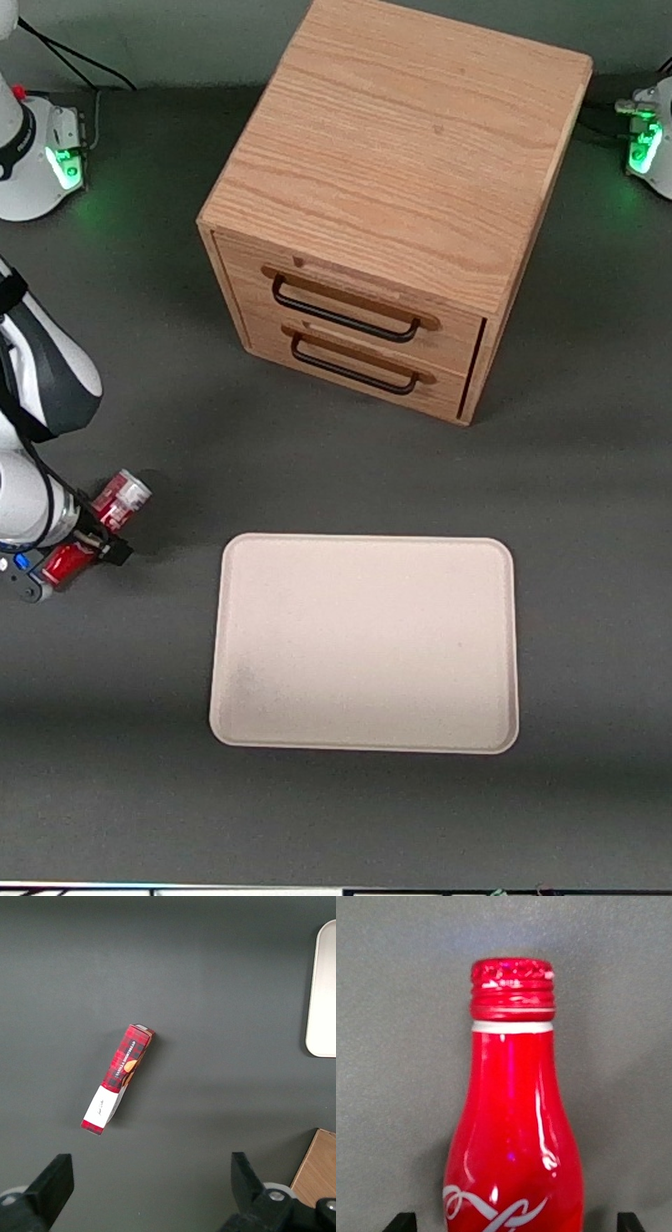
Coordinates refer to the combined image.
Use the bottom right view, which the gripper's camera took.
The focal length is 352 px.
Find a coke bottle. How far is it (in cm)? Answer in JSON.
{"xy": [514, 1153], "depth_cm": 10.6}
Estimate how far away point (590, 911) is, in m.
0.134
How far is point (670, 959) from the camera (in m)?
0.140
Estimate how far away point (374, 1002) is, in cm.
13.5
